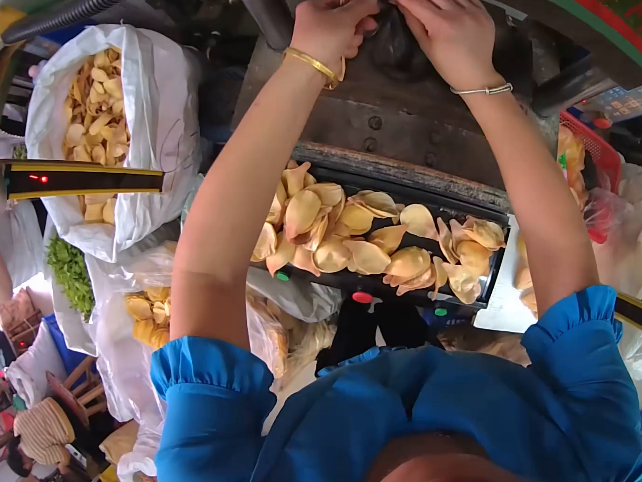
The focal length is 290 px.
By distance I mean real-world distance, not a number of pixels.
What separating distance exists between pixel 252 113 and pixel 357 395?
0.818 feet

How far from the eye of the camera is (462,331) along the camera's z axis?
0.890 meters

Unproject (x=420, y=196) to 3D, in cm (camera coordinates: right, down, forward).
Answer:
(17.1, -7.8, 47.5)

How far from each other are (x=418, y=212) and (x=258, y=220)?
0.328 meters

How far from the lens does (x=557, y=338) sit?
179mm

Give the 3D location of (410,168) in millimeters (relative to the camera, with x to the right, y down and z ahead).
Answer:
(132, -108, 406)

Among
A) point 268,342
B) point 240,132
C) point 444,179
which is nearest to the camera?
point 240,132

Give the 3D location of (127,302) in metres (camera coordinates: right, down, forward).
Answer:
(-0.594, 0.185, 0.720)

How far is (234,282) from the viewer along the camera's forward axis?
25.0 centimetres

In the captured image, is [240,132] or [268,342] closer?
[240,132]

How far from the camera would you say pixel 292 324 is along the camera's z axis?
0.759 metres

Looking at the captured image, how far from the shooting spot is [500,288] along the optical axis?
0.534 meters

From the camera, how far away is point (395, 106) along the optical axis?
0.353m

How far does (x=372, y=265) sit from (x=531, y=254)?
283 millimetres

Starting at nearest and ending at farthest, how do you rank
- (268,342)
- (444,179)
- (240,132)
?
(240,132) → (444,179) → (268,342)

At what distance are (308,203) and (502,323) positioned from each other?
0.497 m

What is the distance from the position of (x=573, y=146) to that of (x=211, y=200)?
0.654m

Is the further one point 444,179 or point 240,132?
point 444,179

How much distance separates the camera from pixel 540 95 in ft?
0.994

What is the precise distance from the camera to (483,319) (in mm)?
536

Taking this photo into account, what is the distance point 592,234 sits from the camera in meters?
0.434

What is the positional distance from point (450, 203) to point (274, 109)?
0.364m
